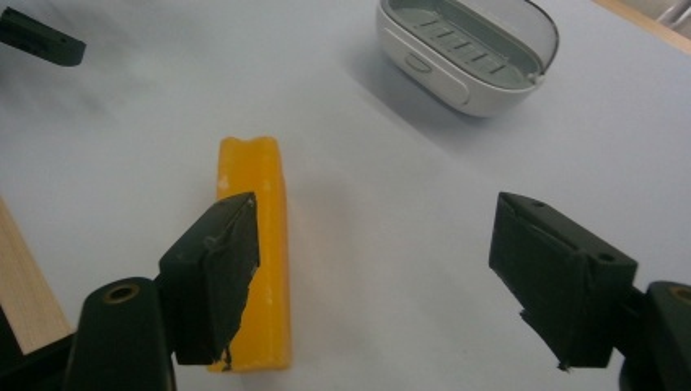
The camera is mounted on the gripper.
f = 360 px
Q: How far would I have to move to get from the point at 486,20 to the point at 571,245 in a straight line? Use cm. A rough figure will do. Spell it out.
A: twenty-five centimetres
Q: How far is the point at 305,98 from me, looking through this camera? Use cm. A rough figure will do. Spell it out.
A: twenty-eight centimetres
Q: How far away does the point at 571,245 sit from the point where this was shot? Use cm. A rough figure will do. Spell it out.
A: seven centimetres
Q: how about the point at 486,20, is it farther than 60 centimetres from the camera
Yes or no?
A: no
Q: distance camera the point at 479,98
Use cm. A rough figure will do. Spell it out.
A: twenty-three centimetres
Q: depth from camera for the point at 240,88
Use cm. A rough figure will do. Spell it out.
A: twenty-eight centimetres
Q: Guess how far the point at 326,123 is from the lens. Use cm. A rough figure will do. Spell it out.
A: twenty-seven centimetres
